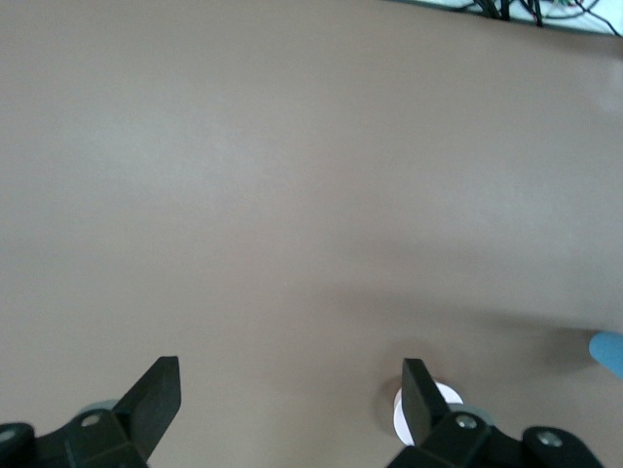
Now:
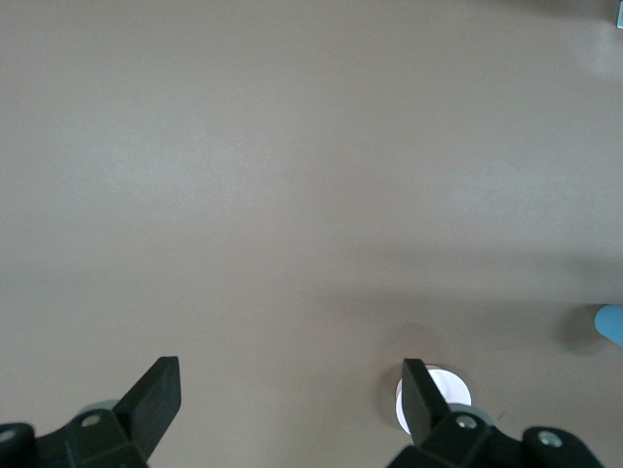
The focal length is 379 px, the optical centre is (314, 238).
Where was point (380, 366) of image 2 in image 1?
[380, 375]
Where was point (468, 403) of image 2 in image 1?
hidden
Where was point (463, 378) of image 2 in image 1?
[460, 393]
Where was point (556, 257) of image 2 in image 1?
[556, 283]
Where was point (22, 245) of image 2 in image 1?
[47, 240]
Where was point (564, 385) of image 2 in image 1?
[555, 405]
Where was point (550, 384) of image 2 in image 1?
[542, 403]
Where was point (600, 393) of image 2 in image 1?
[589, 414]
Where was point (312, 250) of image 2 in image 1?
[323, 261]
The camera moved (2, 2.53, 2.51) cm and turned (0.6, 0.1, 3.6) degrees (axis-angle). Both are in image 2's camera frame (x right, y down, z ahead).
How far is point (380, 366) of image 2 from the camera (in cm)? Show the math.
In image 1: (380, 375)
Lens distortion: small
Without the rotation = (380, 375) rotated by (-0.6, -0.1, -3.6) degrees = (388, 375)
Shift in y = 375 - 366 = 9 px, too small to triangulate
Depth: about 62.1 cm
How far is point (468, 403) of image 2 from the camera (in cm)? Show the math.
In image 1: hidden, so can't triangulate
Depth: about 61.3 cm
